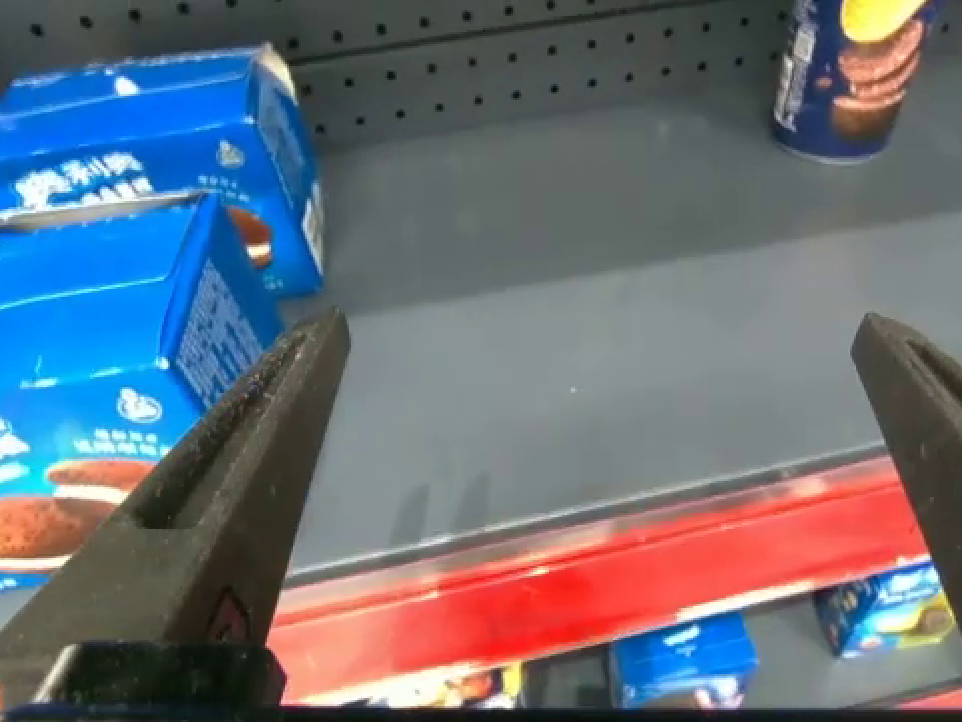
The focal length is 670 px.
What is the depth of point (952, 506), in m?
0.10
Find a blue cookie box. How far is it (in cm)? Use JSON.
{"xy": [93, 313], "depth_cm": 17.6}
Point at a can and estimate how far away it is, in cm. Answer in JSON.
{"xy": [850, 63], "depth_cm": 32.7}
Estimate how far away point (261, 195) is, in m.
0.28
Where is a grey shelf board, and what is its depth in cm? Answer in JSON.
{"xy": [610, 273], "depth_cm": 30.8}
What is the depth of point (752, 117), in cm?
39.9
